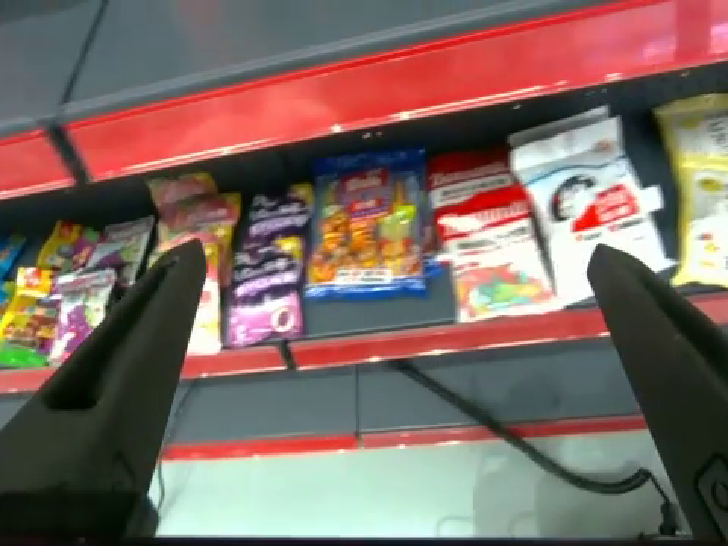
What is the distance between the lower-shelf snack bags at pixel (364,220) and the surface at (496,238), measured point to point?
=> About 7.2 in apart.
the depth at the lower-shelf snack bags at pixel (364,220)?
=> That's 27.6 in.
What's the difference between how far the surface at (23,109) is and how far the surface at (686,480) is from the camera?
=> The gap is 9.8 in.
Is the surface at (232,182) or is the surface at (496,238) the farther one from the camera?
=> The surface at (232,182), I'd say.
